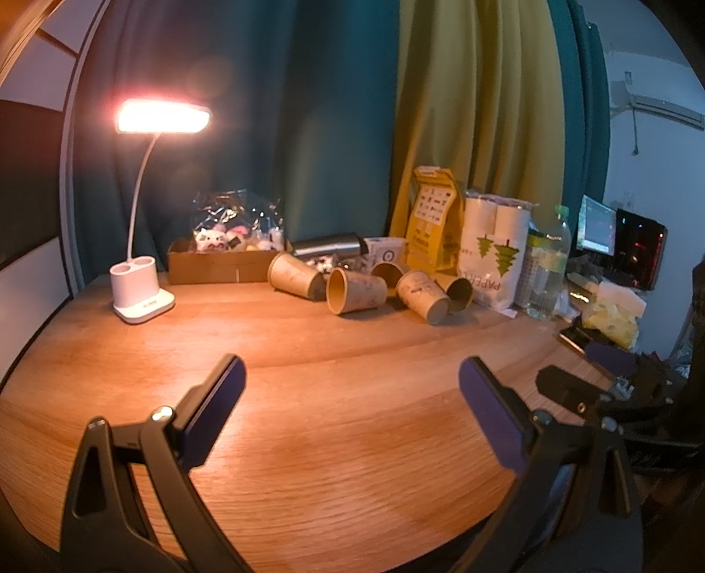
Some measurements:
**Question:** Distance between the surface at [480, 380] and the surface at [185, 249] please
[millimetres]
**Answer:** 579 mm.

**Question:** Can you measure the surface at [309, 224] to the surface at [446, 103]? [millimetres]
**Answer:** 480 mm.

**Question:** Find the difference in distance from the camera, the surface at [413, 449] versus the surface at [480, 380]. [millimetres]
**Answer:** 116 mm.

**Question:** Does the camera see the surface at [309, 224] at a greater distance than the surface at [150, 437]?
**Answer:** Yes.

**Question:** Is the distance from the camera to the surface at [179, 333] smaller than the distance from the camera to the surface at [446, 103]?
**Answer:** Yes.

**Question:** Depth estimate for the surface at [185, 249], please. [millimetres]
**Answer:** 494 mm.

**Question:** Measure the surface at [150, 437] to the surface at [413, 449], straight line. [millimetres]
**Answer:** 219 mm.

